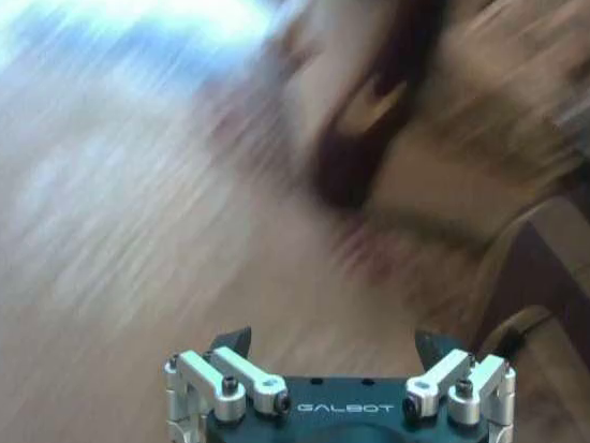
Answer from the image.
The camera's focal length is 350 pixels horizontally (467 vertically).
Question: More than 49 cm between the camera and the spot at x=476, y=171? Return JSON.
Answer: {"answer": true}

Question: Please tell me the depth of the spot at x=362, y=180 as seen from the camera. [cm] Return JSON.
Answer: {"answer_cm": 92.3}

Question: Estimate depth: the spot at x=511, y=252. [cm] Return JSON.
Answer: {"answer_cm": 57.1}

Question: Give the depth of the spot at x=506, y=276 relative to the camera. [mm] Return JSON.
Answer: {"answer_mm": 576}

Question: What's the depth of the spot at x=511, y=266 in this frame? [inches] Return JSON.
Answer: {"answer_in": 22.4}

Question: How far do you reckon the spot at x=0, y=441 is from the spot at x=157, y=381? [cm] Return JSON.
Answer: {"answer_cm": 20.5}

